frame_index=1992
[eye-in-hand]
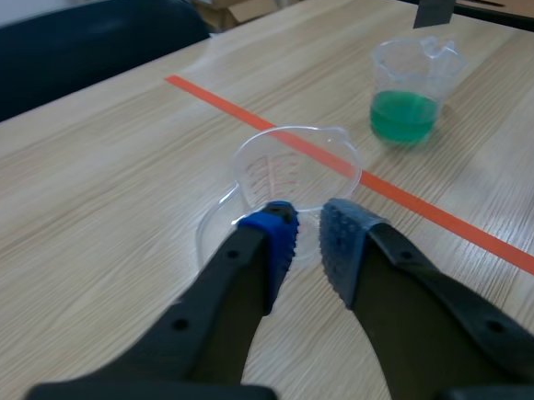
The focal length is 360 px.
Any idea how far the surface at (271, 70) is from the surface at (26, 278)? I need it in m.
approx. 0.415 m
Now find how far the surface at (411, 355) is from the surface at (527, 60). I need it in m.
approx. 0.655 m
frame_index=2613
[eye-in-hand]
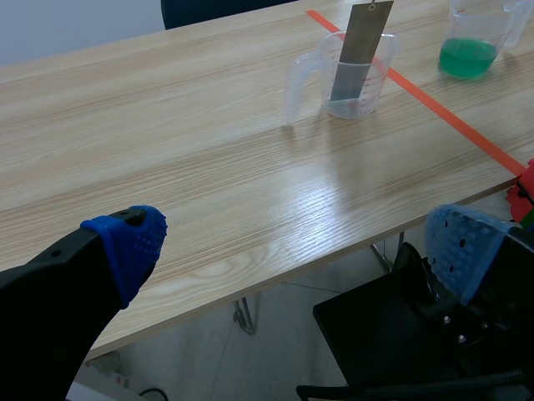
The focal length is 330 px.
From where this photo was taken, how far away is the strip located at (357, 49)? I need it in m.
approx. 0.386 m
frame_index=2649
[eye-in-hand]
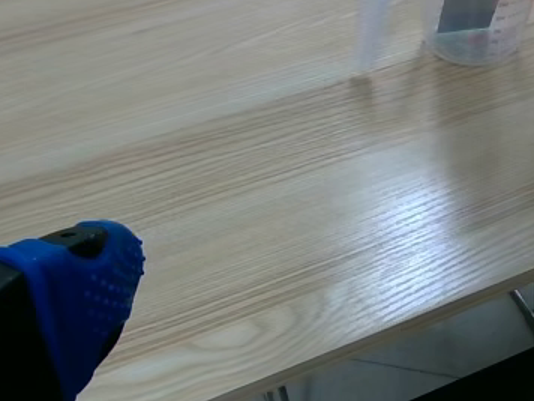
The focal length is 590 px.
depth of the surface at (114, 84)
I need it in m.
approx. 0.471 m
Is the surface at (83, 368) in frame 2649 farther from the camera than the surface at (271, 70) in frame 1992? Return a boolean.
false
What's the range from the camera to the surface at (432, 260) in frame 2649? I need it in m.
approx. 0.327 m
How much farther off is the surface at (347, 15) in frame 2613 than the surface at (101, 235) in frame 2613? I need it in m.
approx. 0.568 m
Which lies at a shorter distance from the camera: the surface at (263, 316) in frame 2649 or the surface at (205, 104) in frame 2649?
the surface at (263, 316) in frame 2649
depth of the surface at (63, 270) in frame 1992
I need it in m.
approx. 0.307 m
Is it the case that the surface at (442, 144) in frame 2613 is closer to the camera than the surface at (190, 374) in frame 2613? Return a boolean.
true
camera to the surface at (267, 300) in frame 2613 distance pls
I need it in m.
approx. 1.060 m
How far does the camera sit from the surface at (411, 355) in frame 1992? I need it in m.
approx. 0.074 m
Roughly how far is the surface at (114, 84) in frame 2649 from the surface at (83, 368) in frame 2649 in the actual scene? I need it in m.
approx. 0.396 m
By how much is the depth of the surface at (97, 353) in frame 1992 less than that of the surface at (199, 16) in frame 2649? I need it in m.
0.267 m
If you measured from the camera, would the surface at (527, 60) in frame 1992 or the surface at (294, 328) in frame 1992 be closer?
the surface at (294, 328) in frame 1992
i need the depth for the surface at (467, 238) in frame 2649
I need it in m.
approx. 0.333 m
